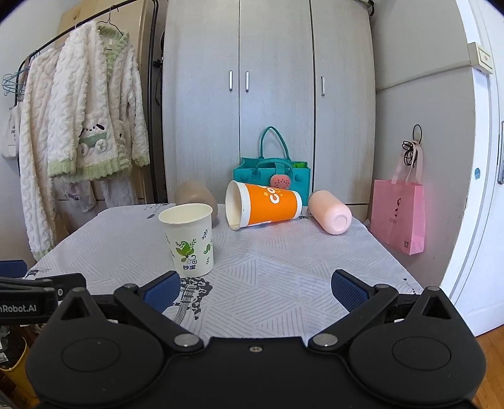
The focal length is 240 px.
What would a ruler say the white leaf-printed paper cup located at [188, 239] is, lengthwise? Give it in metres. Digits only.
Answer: 0.097
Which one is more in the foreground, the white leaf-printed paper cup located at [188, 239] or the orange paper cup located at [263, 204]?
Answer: white leaf-printed paper cup
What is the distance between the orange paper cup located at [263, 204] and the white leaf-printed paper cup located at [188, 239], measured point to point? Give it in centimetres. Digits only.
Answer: 18.7
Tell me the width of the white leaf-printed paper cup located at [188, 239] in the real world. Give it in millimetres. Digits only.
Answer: 55
